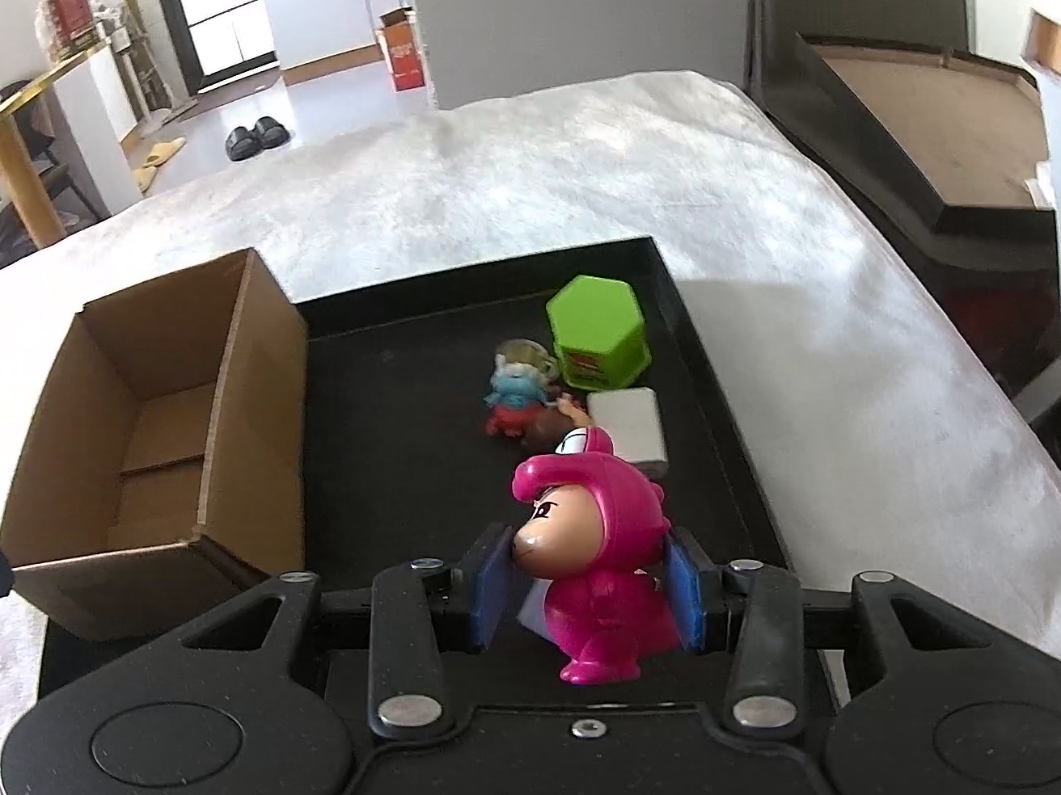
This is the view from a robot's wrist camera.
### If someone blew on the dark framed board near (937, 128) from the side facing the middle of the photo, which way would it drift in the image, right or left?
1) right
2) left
1)

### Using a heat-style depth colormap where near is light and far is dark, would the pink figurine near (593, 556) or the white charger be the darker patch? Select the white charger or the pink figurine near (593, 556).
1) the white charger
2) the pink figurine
1)

